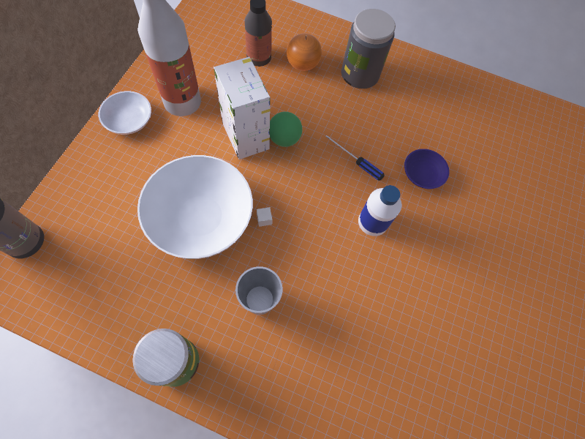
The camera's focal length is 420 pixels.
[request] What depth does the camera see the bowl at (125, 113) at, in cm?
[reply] 83.5
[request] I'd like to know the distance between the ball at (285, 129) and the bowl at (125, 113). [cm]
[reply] 33.0
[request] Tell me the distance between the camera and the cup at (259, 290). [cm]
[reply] 71.3
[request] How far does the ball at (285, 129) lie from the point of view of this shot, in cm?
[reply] 77.5
